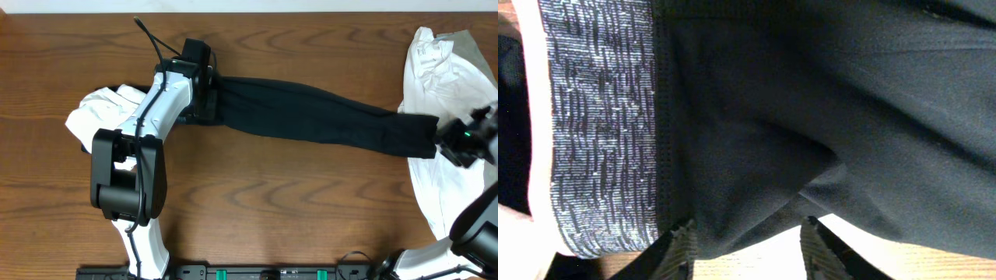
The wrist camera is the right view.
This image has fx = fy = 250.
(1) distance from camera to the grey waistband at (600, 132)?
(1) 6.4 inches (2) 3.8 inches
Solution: (2) 3.8 inches
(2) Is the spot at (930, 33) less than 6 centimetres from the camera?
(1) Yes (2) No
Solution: (2) No
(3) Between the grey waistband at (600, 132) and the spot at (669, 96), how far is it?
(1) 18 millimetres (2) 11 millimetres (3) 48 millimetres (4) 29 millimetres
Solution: (4) 29 millimetres
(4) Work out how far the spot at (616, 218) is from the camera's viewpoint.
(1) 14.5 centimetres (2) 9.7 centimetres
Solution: (2) 9.7 centimetres
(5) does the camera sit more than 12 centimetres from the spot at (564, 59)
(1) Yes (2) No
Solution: (2) No
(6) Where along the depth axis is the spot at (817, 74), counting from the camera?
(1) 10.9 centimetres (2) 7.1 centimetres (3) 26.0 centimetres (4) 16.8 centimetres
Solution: (1) 10.9 centimetres
